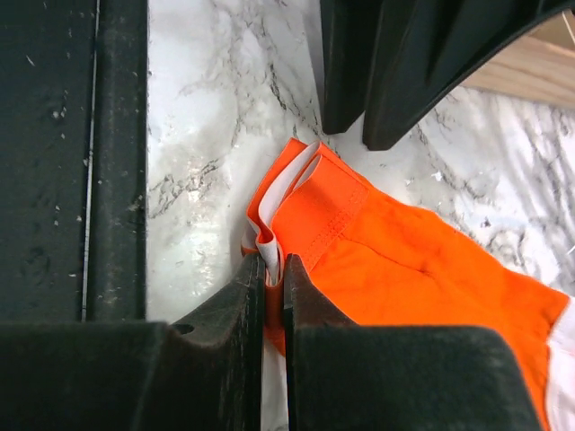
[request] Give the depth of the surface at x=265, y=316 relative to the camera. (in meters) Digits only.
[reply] 0.138
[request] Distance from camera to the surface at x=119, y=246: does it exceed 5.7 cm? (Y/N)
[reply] Y
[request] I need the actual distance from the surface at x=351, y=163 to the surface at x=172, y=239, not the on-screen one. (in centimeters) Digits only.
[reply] 10.8
